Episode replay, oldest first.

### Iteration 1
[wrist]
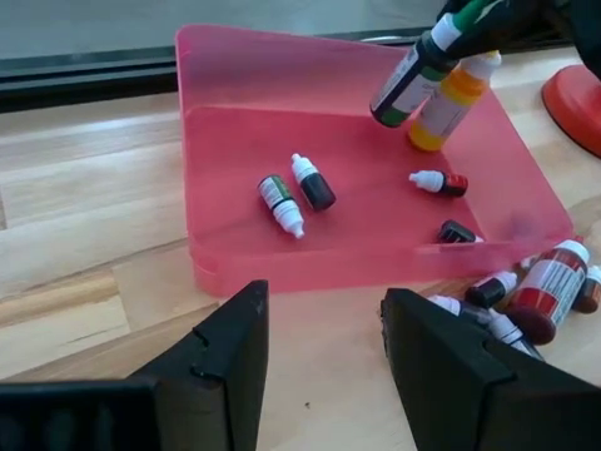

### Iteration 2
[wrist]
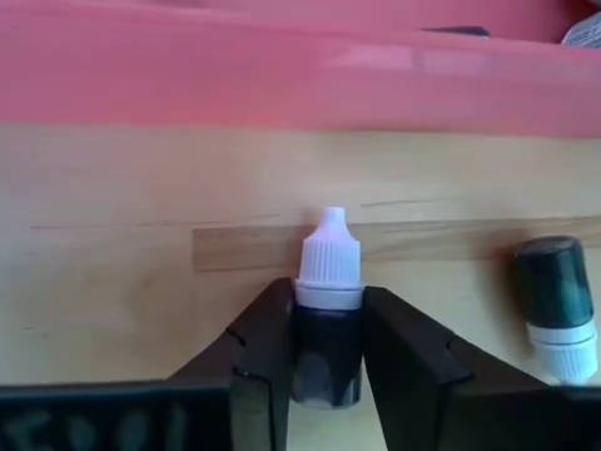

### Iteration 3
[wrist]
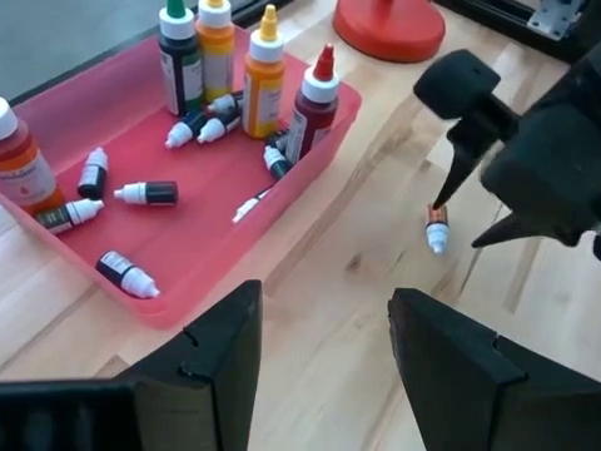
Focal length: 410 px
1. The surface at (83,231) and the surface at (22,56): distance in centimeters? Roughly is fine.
157
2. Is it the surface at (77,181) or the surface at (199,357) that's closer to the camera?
surface at (199,357)
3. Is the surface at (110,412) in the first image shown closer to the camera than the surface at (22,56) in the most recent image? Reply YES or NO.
YES
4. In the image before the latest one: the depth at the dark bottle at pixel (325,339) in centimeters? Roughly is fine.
9
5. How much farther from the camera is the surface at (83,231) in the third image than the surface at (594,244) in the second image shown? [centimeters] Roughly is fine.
19
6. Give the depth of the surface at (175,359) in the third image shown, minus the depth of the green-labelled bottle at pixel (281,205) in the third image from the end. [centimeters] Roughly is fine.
-21
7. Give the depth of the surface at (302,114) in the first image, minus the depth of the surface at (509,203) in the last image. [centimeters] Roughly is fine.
14
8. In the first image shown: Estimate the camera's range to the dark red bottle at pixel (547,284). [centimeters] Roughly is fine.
28
